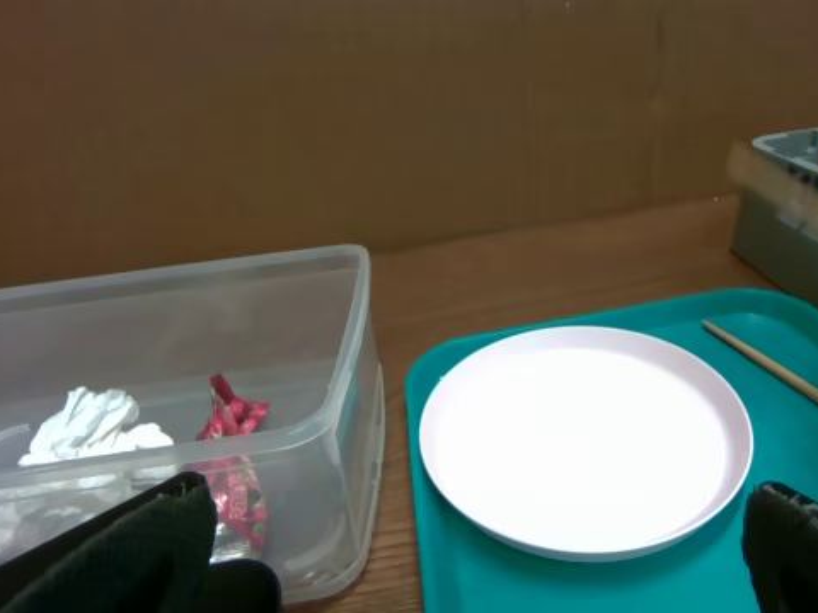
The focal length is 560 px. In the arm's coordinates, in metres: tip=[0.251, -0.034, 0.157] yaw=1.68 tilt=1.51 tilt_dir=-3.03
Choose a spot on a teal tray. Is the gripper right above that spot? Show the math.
Teal tray: pixel (812, 453)
Spot straight below the gripper: below the image
Gap right in the image ≈ 0.173 m
Gap up in the image ≈ 0.161 m
Image right, in the arm's axes = (cos(yaw), sin(yaw)) = (cos(1.68), sin(1.68)) = (-0.109, 0.994)
Image up, in the arm's axes = (-sin(yaw), cos(yaw)) = (-0.994, -0.109)
Move = gap right · image right + gap up · image up = 0.173 · (-0.109, 0.994) + 0.161 · (-0.994, -0.109) = (-0.179, 0.154) m
Target = tip + move = (0.251, -0.034) + (-0.179, 0.154) = (0.072, 0.120) m
Distance to move = √((-0.179)² + 0.154²) = 0.236 m
Lined up (within 0.02 m)? 0.236 ≥ 0.02, so no
